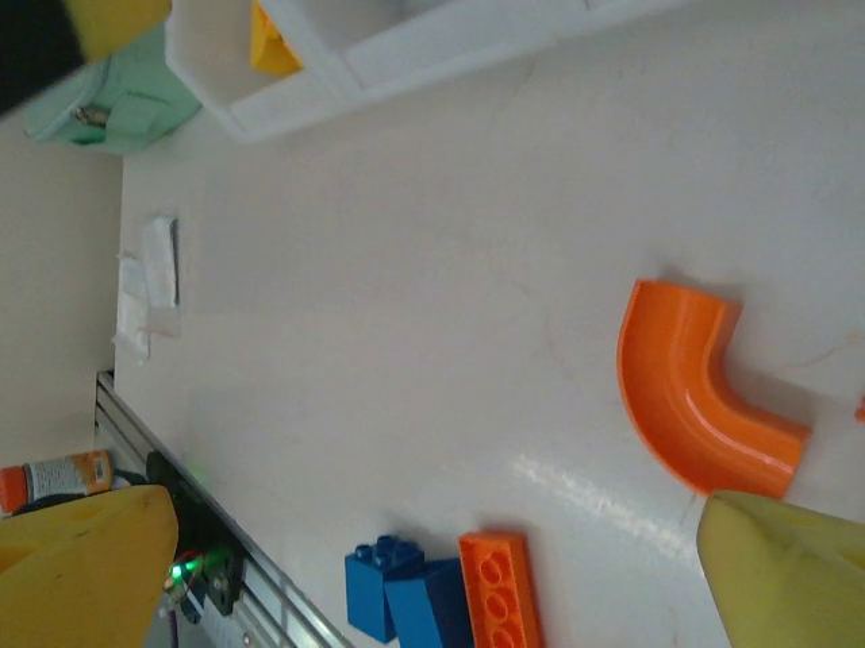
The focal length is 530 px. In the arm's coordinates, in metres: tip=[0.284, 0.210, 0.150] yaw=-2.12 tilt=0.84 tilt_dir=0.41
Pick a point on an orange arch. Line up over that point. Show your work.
Orange arch: at (696, 392)
Going straight down, the gripper lands at: (678, 414)
Gap right in the picture ≈ 0.006 m
Gap up in the picture ≈ 0.009 m
Picture right, in the arm's axes = (cos(yaw), sin(yaw)) = (cos(-2.12), sin(-2.12)) = (-0.522, -0.853)
Picture up, in the arm's axes = (-sin(yaw), cos(yaw)) = (0.853, -0.522)
Move = gap right × picture right + gap up × picture up = 0.006 × (-0.522, -0.853) + 0.009 × (0.853, -0.522) = (0.005, -0.010) m
Goal = tip + move = (0.284, 0.210) + (0.005, -0.010) = (0.289, 0.200) m
Distance to move = √(0.005² + (-0.010)²) = 0.011 m
Lined up to begin with (within 0.02 m)? 0.011 < 0.02, so yes
